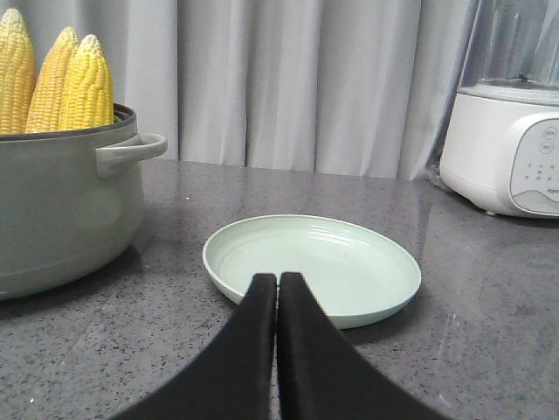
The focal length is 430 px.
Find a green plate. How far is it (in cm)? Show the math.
Location: (367, 271)
Opposite edges: (206, 241), (416, 293)
Apparent size = √((416 − 206)² + (293 − 241)²) = 216 px
Real size ≈ 19.5 cm
Depth = focal length × real size ÷ apparent size = 430 × 19.5 ÷ 216 = 38.8 cm
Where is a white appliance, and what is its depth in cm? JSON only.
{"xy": [515, 150], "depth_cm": 58.4}
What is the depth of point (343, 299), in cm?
38.0
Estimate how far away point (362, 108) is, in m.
0.787
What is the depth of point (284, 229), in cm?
49.1
